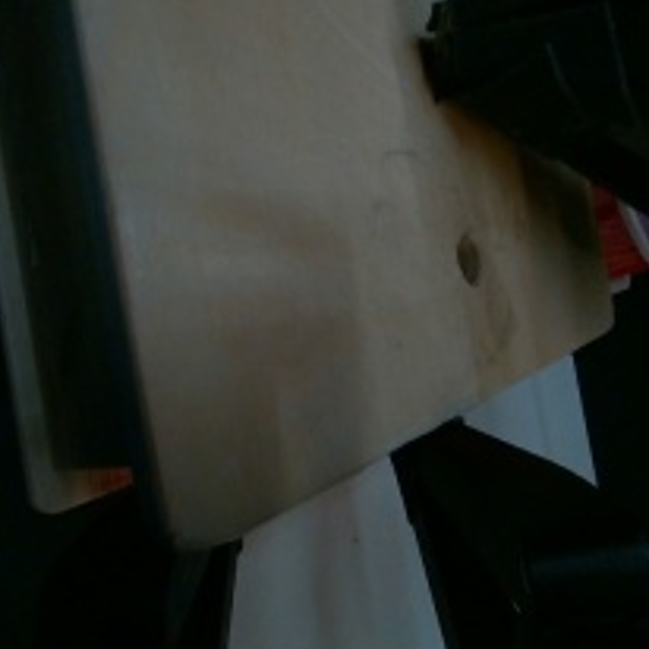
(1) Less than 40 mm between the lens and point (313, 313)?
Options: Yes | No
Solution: No
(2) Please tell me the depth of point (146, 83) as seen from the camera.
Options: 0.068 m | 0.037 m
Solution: 0.068 m
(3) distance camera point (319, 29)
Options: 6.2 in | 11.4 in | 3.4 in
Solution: 3.4 in
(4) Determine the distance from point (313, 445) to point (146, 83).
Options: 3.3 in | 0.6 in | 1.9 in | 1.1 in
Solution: 1.9 in
